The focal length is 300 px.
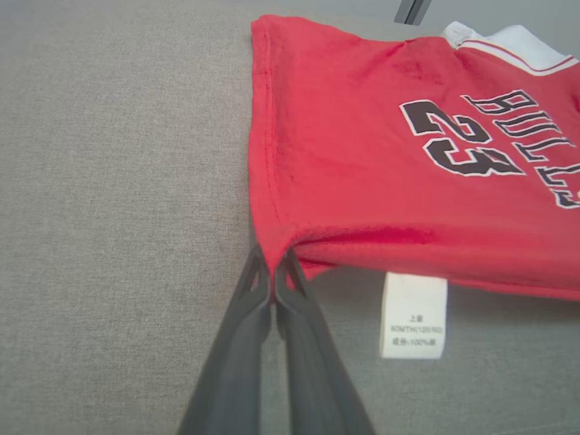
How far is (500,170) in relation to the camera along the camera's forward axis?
251 millimetres

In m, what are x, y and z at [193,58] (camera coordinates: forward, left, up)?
(0.283, 0.093, 0.153)

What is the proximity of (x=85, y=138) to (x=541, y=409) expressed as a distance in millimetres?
366

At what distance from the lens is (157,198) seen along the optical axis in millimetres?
197

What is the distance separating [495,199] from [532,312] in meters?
0.086

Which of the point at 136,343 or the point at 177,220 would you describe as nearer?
the point at 136,343

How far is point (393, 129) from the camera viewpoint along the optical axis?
10.09 inches

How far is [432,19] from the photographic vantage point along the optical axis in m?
0.696

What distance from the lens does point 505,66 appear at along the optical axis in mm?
335

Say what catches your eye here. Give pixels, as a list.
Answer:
- white care label [413,313]

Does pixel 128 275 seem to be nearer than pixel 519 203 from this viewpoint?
Yes

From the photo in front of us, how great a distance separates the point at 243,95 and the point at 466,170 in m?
0.198

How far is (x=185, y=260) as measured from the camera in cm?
18.2

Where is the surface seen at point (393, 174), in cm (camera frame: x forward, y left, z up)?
(22.5, -7.8, 3.2)

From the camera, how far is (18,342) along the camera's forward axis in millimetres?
145

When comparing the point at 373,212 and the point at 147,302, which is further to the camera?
the point at 373,212

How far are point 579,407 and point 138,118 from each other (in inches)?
14.86

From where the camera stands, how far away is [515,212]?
220 mm
